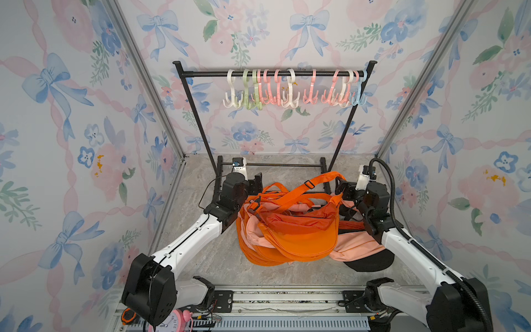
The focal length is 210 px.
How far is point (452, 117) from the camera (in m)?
0.786
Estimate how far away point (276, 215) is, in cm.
74.2
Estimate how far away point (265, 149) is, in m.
1.248
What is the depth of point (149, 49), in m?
0.824
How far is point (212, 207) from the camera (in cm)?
60.1
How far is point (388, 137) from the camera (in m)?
1.147
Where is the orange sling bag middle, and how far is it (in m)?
(256, 257), 0.832 m
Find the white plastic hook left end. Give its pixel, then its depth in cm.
(235, 101), 73.5 cm
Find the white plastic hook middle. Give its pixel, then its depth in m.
(291, 75), 0.665 m
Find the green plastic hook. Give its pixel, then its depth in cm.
(246, 74), 66.4 cm
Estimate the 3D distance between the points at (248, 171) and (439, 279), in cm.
90.0
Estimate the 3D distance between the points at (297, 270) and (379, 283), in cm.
29.5
